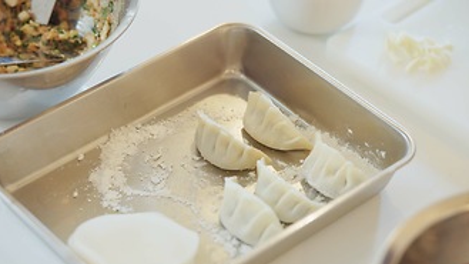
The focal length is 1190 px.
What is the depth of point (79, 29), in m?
1.007
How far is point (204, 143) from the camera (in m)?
0.933
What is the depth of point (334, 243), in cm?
88.0
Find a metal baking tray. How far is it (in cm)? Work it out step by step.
Location: (173, 157)
Endpoints: (2, 191), (382, 114)
Span in pixels = √((382 − 2)² + (191 − 114)²) = 388 px
Real span ≈ 30.7 cm
Depth = focal length × real span / span in pixels = 1190 × 30.7 / 388 = 94.2 cm
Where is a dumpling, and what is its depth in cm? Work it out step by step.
Location: (271, 124)
Endpoints: (247, 103), (308, 149)
Span in pixels = √((308 − 247)² + (149 − 103)²) = 76 px
Real span ≈ 6.1 cm
Depth = focal length × real span / span in pixels = 1190 × 6.1 / 76 = 95.5 cm
